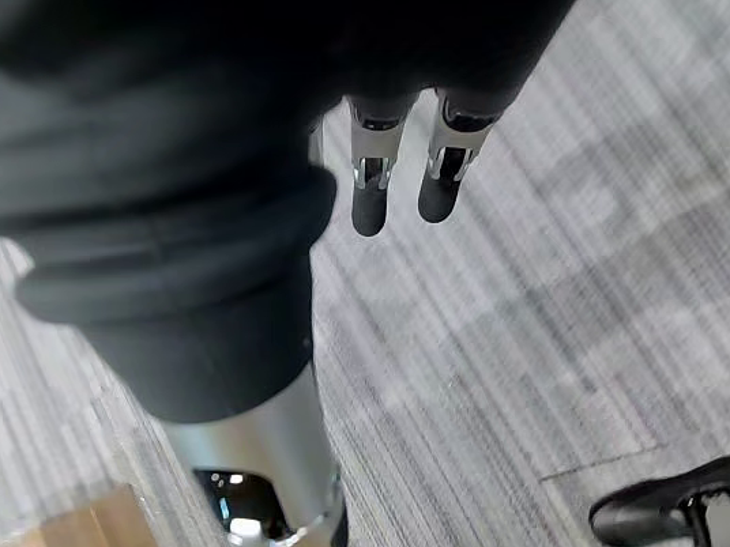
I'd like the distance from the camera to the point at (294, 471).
7 centimetres
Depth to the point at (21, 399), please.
92 centimetres
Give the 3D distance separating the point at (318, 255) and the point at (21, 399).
88 centimetres
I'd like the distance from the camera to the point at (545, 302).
52 centimetres
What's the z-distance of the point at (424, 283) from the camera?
55 centimetres
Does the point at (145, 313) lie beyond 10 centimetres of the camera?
no
